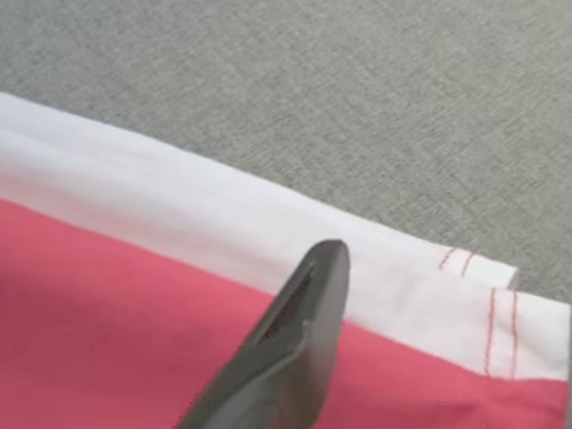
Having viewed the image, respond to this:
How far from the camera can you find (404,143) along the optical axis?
178 millimetres

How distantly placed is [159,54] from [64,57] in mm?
27

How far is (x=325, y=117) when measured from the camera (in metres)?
0.185

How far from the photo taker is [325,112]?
186 mm

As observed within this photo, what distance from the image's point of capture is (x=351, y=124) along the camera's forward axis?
18.3cm

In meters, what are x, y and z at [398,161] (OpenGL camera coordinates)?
(0.032, 0.016, -0.175)

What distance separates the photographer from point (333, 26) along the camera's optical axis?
20.4cm

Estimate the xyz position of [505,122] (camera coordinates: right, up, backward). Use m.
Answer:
(0.068, 0.029, -0.181)

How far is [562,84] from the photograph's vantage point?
188 millimetres

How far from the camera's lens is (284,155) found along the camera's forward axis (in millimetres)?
178

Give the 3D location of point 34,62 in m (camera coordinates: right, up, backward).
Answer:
(-0.072, 0.045, -0.202)

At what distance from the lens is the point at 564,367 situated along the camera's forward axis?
13.2 centimetres

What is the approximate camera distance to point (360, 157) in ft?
0.580
